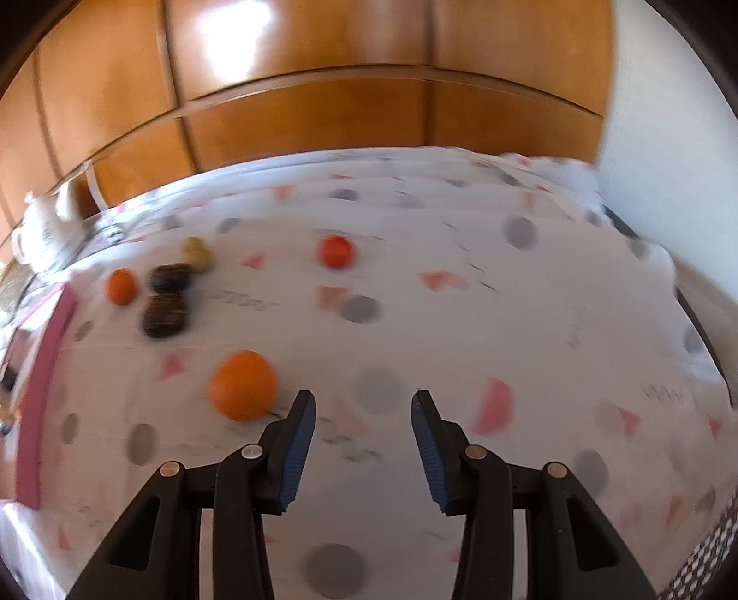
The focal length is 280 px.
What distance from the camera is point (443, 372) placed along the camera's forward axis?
16.7 cm

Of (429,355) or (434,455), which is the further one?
(429,355)

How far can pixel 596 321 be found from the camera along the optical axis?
0.180 metres

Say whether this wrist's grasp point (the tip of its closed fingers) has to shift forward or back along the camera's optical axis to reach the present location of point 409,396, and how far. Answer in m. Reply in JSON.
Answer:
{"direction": "forward", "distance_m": 0.029}

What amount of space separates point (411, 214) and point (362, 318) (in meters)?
0.123

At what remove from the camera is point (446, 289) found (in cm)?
21.5

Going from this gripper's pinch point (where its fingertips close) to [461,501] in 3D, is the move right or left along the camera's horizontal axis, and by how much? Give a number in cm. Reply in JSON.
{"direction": "right", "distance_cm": 2.5}

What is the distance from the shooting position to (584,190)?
29.9 centimetres

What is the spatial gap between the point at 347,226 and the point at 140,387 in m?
0.241

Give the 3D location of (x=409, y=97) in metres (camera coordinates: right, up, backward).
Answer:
(0.071, 0.337, -0.323)

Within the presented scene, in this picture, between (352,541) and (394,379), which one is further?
(394,379)

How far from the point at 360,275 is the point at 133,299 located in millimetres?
240

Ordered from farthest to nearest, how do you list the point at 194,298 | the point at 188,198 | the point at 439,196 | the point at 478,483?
the point at 188,198
the point at 439,196
the point at 194,298
the point at 478,483

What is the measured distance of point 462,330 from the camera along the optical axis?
7.39 inches

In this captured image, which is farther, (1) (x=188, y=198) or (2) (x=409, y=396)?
(1) (x=188, y=198)

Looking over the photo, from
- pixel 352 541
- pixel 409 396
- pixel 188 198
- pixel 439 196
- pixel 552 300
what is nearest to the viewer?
pixel 352 541

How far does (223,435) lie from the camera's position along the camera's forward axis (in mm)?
145

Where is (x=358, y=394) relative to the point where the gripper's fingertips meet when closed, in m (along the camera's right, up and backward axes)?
(-0.004, -0.006, -0.032)

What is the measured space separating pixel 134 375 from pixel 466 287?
277mm

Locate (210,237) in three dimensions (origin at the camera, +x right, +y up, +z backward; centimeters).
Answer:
(-17.6, 9.7, -28.3)

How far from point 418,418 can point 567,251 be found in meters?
0.215

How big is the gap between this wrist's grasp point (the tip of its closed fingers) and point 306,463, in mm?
49

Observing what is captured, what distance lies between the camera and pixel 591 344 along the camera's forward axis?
169mm

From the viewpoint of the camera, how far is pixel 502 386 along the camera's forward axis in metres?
0.157

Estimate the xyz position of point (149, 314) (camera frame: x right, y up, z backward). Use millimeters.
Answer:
(-173, 7, -183)

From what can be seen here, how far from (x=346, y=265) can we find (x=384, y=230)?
0.217 feet

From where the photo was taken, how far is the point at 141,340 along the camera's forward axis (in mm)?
192
